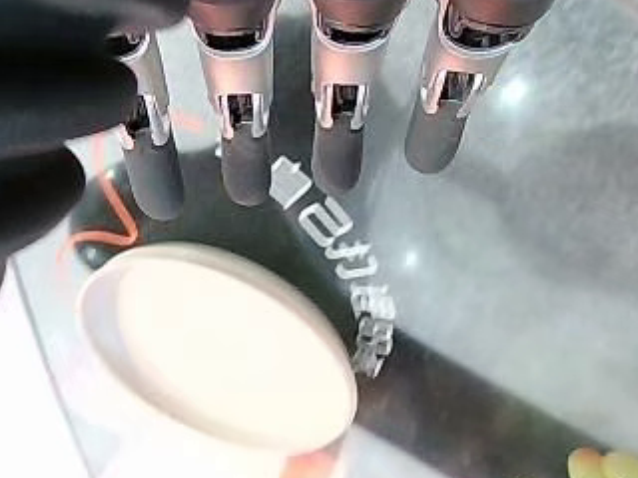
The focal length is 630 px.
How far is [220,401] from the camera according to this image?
1.502 feet

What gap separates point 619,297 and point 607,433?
0.340 ft

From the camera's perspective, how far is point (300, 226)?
34.7 cm

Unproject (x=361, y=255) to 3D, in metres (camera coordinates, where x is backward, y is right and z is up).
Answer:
(-0.346, 0.024, -0.010)

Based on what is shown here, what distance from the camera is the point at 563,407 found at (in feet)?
1.200

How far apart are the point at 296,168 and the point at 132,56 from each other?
0.209m

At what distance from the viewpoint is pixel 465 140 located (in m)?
0.287

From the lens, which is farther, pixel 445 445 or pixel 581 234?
pixel 445 445

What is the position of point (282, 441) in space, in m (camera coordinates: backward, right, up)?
(-0.444, -0.026, -0.147)

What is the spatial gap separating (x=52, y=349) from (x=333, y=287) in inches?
11.93

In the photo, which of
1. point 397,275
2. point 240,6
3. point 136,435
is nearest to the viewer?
point 240,6

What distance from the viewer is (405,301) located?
1.170ft

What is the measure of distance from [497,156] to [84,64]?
246mm

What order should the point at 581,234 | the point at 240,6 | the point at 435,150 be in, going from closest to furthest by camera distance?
the point at 240,6 → the point at 435,150 → the point at 581,234

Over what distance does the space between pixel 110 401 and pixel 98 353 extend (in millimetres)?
155

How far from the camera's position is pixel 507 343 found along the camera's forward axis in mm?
351

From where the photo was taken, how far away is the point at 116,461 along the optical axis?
660 mm

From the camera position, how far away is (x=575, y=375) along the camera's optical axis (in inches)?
13.71

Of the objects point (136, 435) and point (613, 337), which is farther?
point (136, 435)

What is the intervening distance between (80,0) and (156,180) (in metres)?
0.098

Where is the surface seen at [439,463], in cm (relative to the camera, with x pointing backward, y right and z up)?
(-44.4, 8.8, -16.2)

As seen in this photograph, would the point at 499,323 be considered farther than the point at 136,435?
No

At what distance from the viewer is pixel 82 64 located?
0.203 feet
